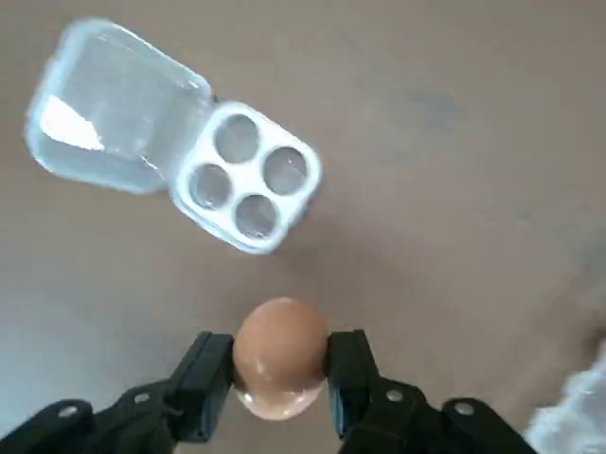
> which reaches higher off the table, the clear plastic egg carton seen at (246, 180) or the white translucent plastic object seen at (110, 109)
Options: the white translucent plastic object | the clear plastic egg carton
the white translucent plastic object
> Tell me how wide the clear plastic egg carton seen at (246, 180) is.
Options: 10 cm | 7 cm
10 cm
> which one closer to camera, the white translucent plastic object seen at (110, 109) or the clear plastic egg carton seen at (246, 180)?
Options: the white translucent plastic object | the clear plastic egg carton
the white translucent plastic object
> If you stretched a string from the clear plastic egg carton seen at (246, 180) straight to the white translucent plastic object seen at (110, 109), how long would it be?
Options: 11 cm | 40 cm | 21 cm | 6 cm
11 cm
